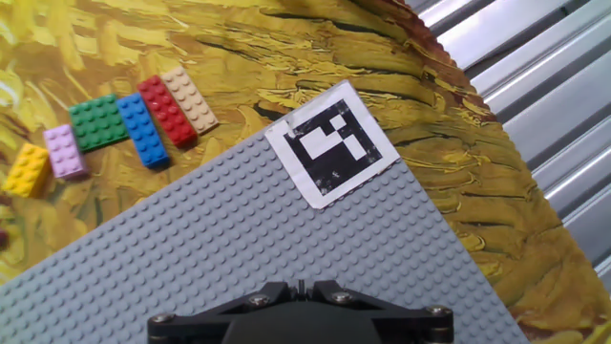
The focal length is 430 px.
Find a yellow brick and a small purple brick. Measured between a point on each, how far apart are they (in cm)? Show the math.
Yellow brick: at (31, 168), depth: about 27.4 cm
Small purple brick: at (69, 166), depth: about 27.6 cm
Difference across the image: about 2.3 cm
Depth difference = 27.6 - 27.4 = 0.2 cm
Total distance = sqrt(difference across the image^2 + depth difference^2) = sqrt(2.3^2 + 0.2^2) = 2.3 cm
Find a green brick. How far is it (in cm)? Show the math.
Pixel: (98, 125)
Edges: (74, 130), (120, 115)
Apparent size = sqrt((120 - 74)^2 + (130 - 115)^2) = 48 px
True size: about 3.1 cm
Depth = focal length * true size / apparent size = 430 * 3.1 / 48 = 27.8 cm
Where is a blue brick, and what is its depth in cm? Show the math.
Pixel: (132, 109)
Edges: (126, 96), (157, 165)
Apparent size = sqrt((157 - 126)^2 + (165 - 96)^2) = 76 px
True size: about 5.1 cm
Depth = focal length * true size / apparent size = 430 * 5.1 / 76 = 28.9 cm
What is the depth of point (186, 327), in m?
0.112
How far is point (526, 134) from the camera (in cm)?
31.2
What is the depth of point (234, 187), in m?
0.288
